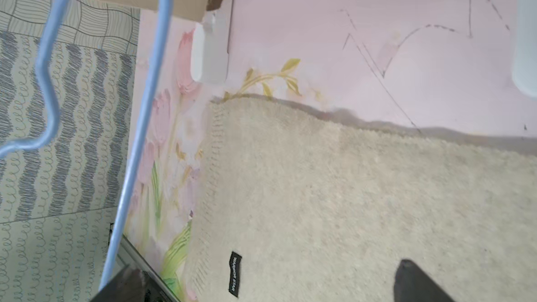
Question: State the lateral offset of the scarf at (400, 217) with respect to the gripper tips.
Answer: right: 10.7 centimeters

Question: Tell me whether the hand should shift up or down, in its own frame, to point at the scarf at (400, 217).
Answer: down

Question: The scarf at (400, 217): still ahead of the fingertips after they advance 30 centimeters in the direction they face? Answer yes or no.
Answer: no

